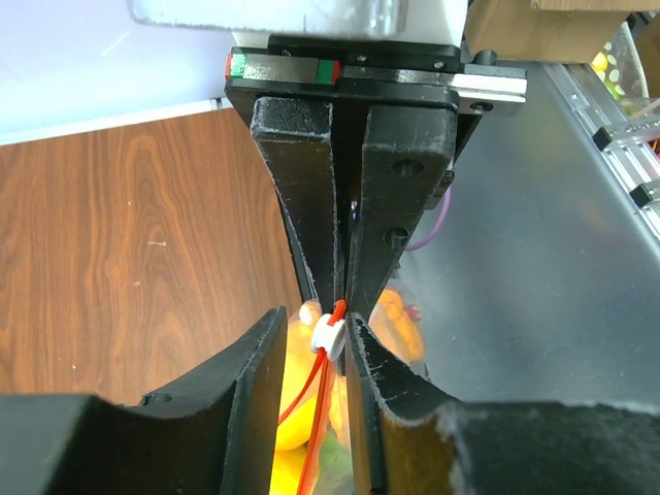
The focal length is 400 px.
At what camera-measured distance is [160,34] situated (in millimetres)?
592

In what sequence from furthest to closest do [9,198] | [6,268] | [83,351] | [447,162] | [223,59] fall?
1. [223,59]
2. [9,198]
3. [6,268]
4. [83,351]
5. [447,162]

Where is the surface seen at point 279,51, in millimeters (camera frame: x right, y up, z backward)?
(-15, 54, -108)

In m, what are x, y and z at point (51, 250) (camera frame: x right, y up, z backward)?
(-0.390, 0.001, -0.542)

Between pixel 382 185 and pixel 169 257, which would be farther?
pixel 169 257

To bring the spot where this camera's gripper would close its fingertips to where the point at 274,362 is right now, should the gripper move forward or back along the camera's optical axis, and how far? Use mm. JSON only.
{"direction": "back", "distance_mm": 34}

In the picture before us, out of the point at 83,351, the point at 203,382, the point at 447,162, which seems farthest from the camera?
the point at 83,351

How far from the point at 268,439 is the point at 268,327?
0.098 ft

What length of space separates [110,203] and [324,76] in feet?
1.89

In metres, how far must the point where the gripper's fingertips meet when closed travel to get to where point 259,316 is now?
0.38

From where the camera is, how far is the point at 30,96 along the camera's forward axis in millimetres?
620

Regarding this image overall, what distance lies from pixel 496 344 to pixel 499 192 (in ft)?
0.78

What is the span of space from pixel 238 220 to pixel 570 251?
1.570 ft

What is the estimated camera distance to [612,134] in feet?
2.13

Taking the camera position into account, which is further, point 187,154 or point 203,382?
point 187,154

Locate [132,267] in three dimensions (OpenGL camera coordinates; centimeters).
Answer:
(-27.4, -2.3, -53.7)

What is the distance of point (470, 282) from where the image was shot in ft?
1.78

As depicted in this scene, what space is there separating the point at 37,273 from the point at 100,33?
348mm

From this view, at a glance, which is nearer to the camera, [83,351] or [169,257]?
[83,351]

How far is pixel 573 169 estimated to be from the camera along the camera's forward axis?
0.64 metres

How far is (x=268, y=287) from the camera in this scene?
533mm

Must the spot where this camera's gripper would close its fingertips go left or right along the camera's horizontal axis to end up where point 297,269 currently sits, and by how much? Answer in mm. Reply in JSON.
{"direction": "left", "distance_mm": 45}

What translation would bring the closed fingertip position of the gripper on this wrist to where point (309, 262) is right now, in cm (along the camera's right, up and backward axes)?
(-0.2, 2.0, 0.1)

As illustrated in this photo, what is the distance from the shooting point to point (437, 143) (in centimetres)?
9.9

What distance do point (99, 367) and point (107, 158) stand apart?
319mm

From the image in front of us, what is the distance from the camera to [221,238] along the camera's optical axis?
1.838ft

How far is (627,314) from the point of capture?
1.760 ft
